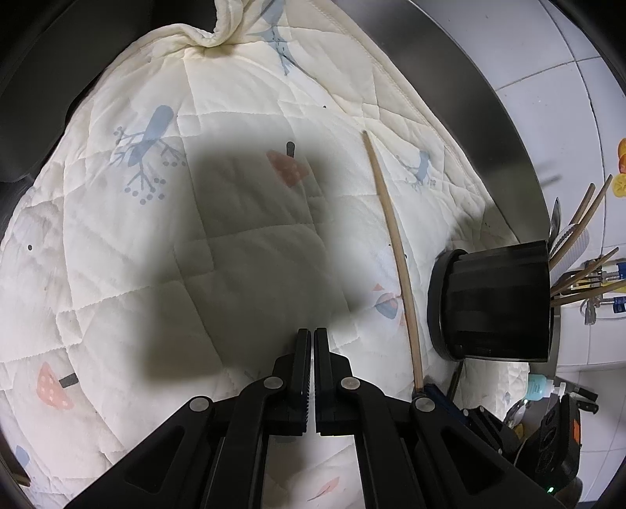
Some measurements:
What is the depth value of the spot at [470, 361]? Roughly is fine. -> Looks like 24 cm.
What's the z-distance of the spot at [183, 347] from the camera? Roughly is fine. -> 10 cm or so.
Guess how far the spot at [410, 255] is from the lens. Roughly is fine. -> Roughly 18 cm.
distance camera the spot at [196, 246]
Roughly is fine. -> Somewhere near 11 cm.
Please estimate how far the spot at [372, 185] lies from the spot at [196, 246]. Roughly is fine. -> That's roughly 13 cm.
Report the depth value at the spot at [343, 185]. Roughly is fine. -> The camera is 16 cm from the spot at [343, 185].
